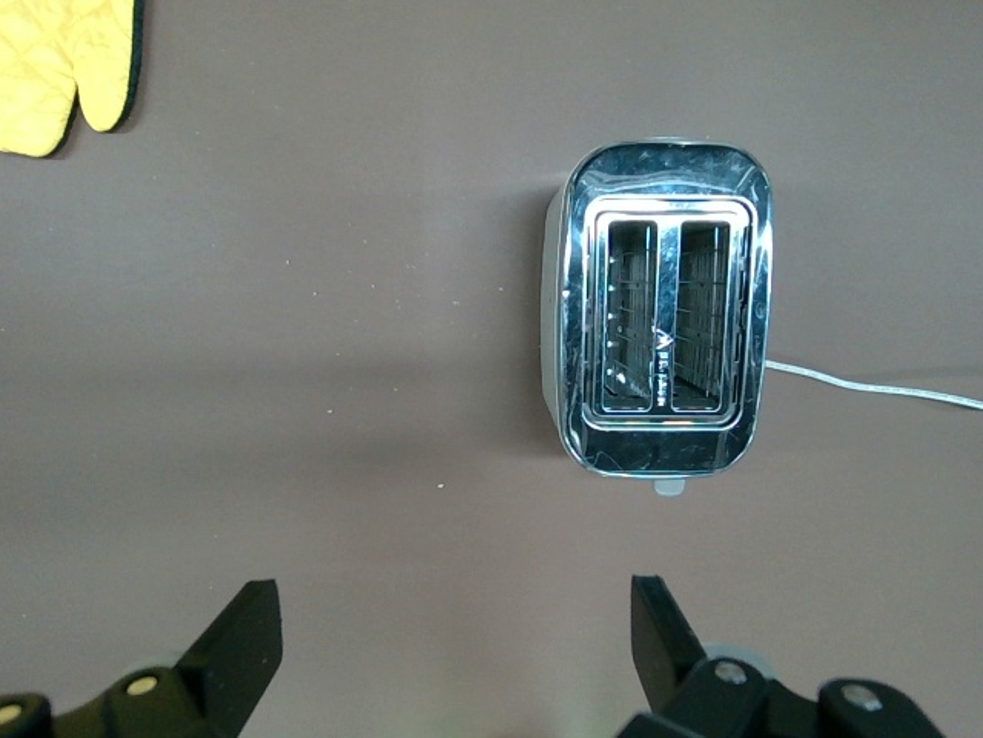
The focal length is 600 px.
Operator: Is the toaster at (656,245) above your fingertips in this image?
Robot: yes
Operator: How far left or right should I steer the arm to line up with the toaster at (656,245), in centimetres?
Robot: right: 13.0
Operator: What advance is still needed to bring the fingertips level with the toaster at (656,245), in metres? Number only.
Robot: 0.279
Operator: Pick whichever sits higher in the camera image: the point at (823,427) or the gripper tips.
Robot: the point at (823,427)
